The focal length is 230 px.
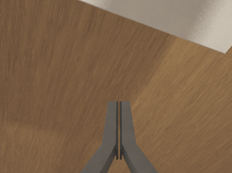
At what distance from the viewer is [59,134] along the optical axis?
1.59 m

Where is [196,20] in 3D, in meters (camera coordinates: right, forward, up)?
(0.085, 0.232, 0.070)

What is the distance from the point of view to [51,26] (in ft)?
3.31

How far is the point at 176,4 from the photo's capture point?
0.22 meters

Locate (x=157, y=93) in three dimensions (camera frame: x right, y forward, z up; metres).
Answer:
(0.242, 1.306, -0.039)

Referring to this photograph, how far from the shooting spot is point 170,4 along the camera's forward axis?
0.22m

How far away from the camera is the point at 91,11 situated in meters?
0.95

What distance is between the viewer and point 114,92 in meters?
1.30

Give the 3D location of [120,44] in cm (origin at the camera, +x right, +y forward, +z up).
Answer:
(2.0, 107.3, 20.2)

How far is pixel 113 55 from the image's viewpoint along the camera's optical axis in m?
1.12

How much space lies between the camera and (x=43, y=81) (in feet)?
4.07

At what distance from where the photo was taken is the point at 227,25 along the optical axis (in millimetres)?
236
